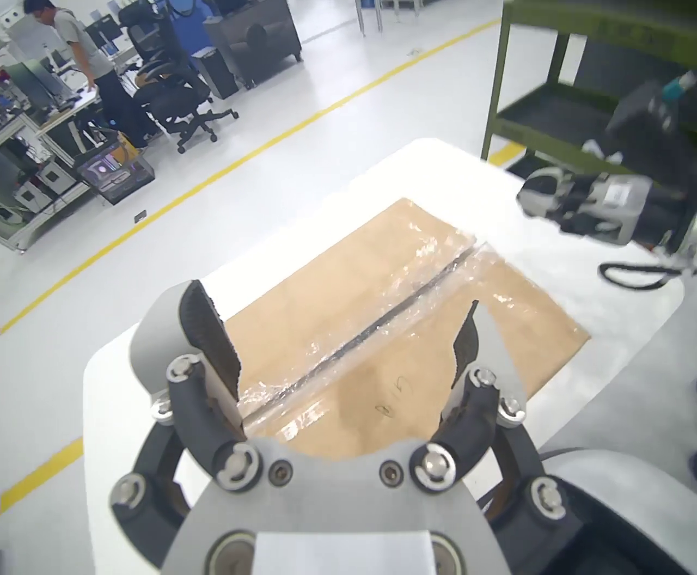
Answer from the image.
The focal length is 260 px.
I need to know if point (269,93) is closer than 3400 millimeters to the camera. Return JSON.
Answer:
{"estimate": true}
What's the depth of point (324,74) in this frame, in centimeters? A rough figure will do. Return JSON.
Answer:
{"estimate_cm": 254}
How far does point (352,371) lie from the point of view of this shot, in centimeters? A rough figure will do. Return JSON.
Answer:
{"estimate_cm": 24}
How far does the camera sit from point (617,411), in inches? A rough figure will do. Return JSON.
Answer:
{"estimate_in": 28}
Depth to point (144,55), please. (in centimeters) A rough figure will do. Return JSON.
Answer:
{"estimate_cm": 236}
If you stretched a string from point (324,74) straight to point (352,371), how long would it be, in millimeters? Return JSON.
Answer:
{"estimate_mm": 3230}
